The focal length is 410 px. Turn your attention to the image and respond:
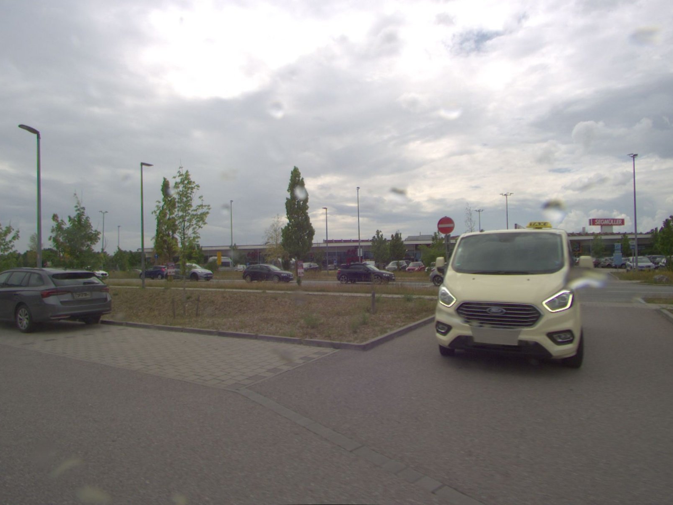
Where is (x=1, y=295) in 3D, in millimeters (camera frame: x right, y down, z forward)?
(-8331, 1021, 10109)

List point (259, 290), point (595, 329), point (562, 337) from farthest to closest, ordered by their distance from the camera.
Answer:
1. point (259, 290)
2. point (595, 329)
3. point (562, 337)

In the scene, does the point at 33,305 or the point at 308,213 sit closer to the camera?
the point at 33,305

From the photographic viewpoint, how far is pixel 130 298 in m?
22.3

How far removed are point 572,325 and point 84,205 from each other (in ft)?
68.7

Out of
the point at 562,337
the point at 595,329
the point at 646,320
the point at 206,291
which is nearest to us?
the point at 562,337

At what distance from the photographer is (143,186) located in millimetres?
24068

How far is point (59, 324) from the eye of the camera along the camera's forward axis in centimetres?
1064

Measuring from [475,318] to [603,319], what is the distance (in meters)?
6.86

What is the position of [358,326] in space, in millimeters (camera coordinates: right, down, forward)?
(454, 1530, 8809)

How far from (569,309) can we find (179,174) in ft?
48.2

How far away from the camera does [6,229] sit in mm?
22568

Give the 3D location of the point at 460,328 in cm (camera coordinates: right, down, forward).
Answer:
(170, 101, 568)

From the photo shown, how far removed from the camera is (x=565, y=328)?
5.21 m

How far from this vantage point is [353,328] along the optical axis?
29.9 feet

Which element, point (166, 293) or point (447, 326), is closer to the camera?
point (447, 326)

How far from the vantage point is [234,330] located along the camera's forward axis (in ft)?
31.5

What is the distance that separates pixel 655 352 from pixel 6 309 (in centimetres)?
1363

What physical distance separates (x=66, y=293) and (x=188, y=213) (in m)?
6.99

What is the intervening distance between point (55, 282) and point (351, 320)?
274 inches

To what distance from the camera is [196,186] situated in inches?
636

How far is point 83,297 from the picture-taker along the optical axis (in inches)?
386
